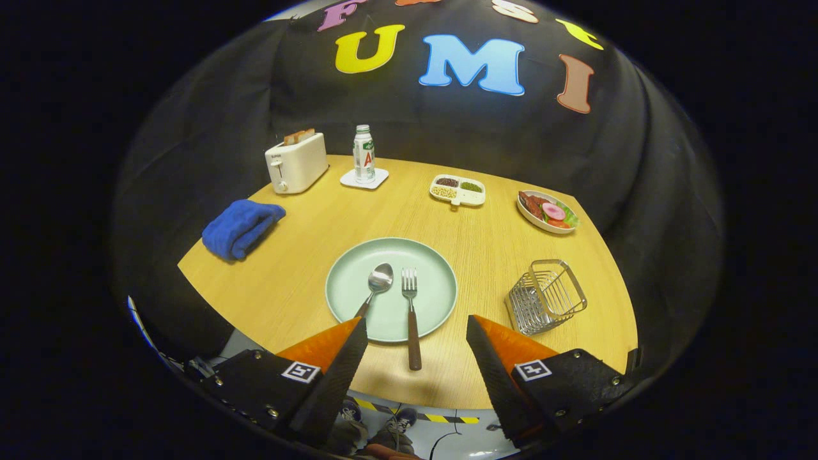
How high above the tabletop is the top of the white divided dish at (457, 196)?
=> 1.6 centimeters.
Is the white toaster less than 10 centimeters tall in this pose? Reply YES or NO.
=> NO.
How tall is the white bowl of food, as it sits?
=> 3.7 centimeters.
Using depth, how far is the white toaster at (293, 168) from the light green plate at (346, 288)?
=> 43.9 centimeters.
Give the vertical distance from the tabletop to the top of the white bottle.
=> 19.4 centimeters.
